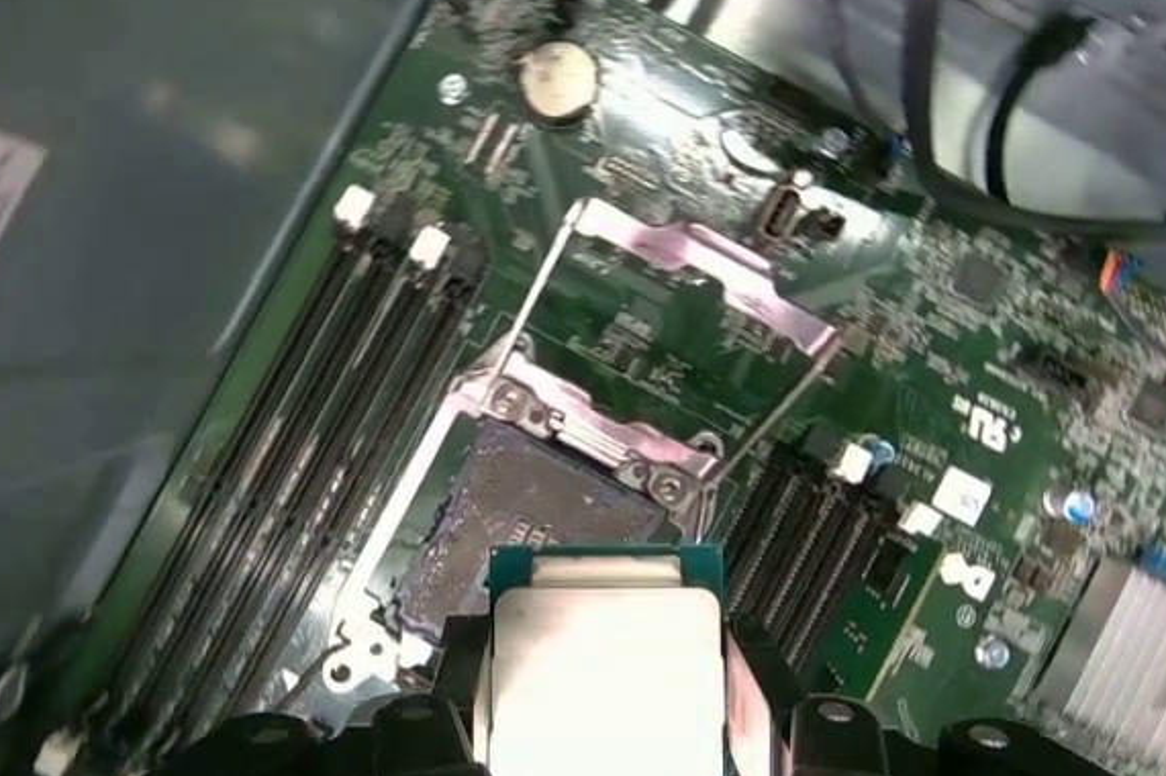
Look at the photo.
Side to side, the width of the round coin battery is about 2.1cm.
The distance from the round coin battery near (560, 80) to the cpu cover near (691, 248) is 5.4cm.
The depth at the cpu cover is 21.2cm.
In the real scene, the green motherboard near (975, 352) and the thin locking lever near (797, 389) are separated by 5.0cm, point to point.
